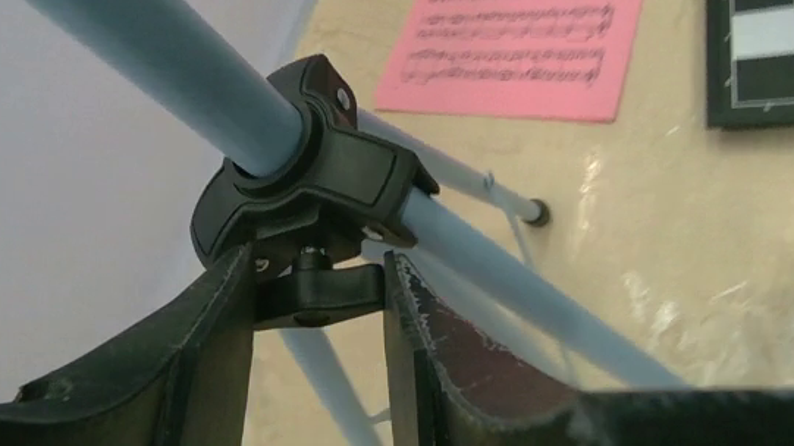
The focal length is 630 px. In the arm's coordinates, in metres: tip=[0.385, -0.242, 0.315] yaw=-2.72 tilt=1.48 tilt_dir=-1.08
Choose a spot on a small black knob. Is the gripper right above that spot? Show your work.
Small black knob: pixel (314, 286)
Where the gripper would land: (317, 264)
Offset right in the image ≈ 0.001 m
Offset up in the image ≈ -0.006 m
Image right, in the arm's axes = (cos(yaw), sin(yaw)) = (cos(-2.72), sin(-2.72)) = (-0.912, -0.409)
Image up, in the arm's axes = (-sin(yaw), cos(yaw)) = (0.409, -0.912)
Move = offset right × image right + offset up × image up = 0.001 × (-0.912, -0.409) + (-0.006) × (0.409, -0.912) = (-0.003, 0.005) m
New position = tip + move = (0.385, -0.242) + (-0.003, 0.005) = (0.382, -0.237) m
Length of the move = √((-0.003)² + 0.005²) = 0.006 m
Lined up (within 0.02 m)? 0.006 < 0.02, so yes
